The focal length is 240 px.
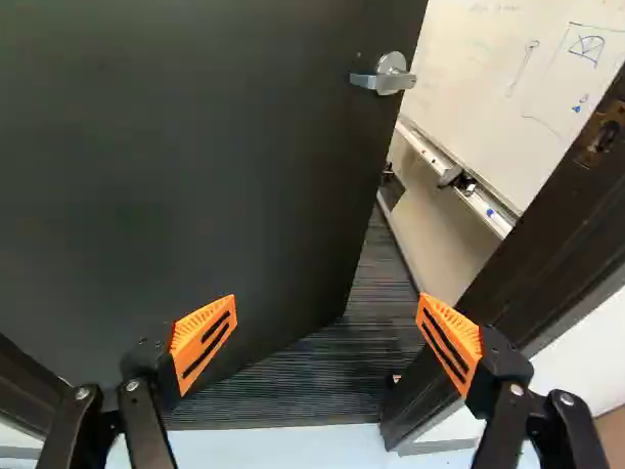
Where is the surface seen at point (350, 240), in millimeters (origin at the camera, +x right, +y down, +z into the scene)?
(128, 20, 836)

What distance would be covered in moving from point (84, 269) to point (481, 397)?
23.38 inches

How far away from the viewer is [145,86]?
34.7 centimetres

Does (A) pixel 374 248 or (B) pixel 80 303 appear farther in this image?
(A) pixel 374 248

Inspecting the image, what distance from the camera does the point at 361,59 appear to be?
0.485 m

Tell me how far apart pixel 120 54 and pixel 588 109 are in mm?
898

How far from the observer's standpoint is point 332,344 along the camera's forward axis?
3.545 ft

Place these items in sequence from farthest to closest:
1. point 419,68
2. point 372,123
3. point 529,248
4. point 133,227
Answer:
point 419,68 > point 372,123 > point 133,227 > point 529,248

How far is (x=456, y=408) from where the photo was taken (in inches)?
19.99

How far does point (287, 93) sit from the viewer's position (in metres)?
0.453

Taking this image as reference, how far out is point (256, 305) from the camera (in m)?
0.774

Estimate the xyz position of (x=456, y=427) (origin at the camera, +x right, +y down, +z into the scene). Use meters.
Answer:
(0.461, 0.618, 0.738)

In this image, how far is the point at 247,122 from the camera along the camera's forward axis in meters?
0.446

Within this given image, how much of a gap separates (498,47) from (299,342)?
1312 mm

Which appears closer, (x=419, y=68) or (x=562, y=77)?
(x=562, y=77)

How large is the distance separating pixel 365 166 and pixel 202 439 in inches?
39.72

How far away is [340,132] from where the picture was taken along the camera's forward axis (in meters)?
0.559

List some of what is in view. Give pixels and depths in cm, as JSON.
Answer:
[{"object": "lever handle", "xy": [388, 80], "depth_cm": 47.9}, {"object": "part-open door", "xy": [189, 142], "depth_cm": 41.9}, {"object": "frame post", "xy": [559, 204], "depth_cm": 29.6}]
